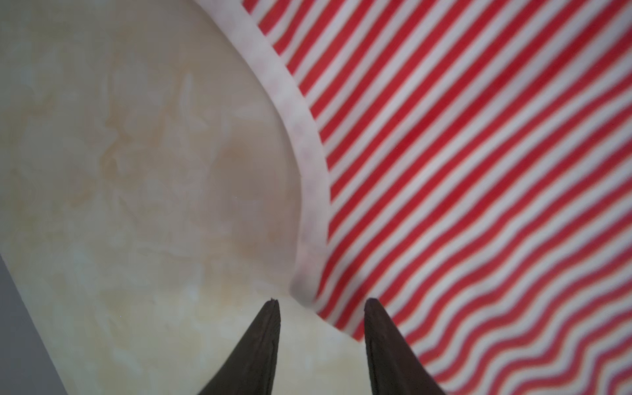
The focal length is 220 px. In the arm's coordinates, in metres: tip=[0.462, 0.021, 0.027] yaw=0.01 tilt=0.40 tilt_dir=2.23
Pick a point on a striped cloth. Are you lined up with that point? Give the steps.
Striped cloth: at (466, 102)
Going straight down, the gripper lands at: (325, 293)
Error right in the image ≈ 0.056 m
Error up in the image ≈ 0.082 m
Image right, in the arm's axes = (cos(yaw), sin(yaw)) = (cos(0.01), sin(0.01)) = (1.000, 0.010)
Image up, in the arm's axes = (-sin(yaw), cos(yaw)) = (-0.010, 1.000)
Move = error right · image right + error up · image up = 0.056 · (1.000, 0.010) + 0.082 · (-0.010, 1.000) = (0.055, 0.083) m
New position = tip + move = (0.462, 0.021) + (0.055, 0.083) = (0.517, 0.104) m
Length of the move = √(0.055² + 0.083²) = 0.100 m
Lined up (within 0.02 m)? 0.100 ≥ 0.02, so no
